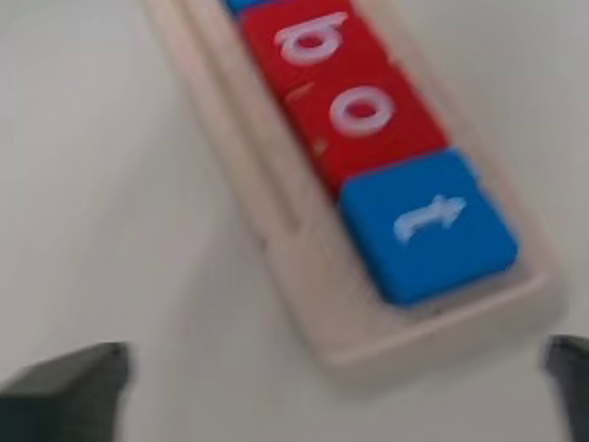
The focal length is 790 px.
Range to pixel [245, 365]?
~164 mm.
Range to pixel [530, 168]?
~183 mm.
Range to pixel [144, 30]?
~224 mm.
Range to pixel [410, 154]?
~180 mm.
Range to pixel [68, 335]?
~170 mm.
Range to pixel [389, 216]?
~170 mm.
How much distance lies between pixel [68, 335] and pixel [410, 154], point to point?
~86 mm.
